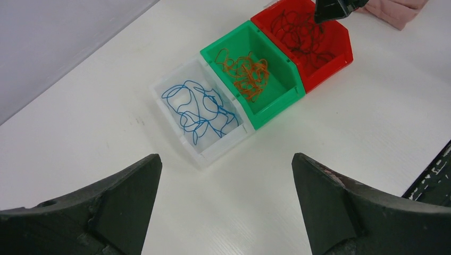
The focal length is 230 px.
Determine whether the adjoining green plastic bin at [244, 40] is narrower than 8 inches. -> yes
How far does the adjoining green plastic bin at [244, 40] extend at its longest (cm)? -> 18.3
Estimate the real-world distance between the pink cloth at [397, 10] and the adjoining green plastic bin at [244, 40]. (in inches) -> 13.0
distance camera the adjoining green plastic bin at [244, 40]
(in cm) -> 47.6
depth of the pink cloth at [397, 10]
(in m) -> 0.482
